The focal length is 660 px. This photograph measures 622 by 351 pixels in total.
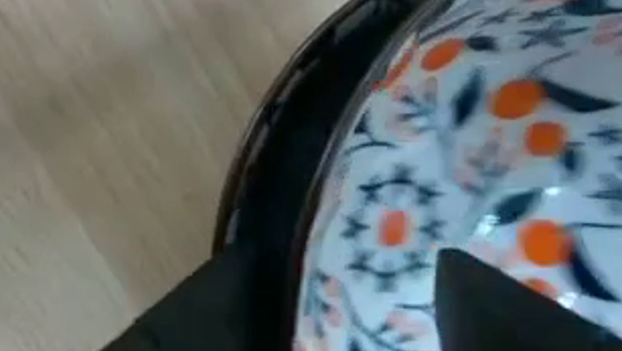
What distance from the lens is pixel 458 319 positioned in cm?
9.3

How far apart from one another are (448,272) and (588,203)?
0.102 meters

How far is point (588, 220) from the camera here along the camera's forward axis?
184 mm

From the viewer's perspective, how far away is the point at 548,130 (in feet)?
0.591

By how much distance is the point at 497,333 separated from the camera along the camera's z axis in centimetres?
8.1

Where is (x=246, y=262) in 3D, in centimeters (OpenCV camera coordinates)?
(-1.0, 1.3, 9.6)

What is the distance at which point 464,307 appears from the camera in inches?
3.55

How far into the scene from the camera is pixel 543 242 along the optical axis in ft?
0.616

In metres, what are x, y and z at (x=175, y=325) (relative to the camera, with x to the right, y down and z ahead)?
(-0.016, 0.017, 0.075)

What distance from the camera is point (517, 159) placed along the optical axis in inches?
7.27

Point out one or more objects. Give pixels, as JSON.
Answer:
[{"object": "floral bowl", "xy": [511, 226]}]

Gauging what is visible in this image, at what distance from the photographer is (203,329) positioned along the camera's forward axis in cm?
7.5
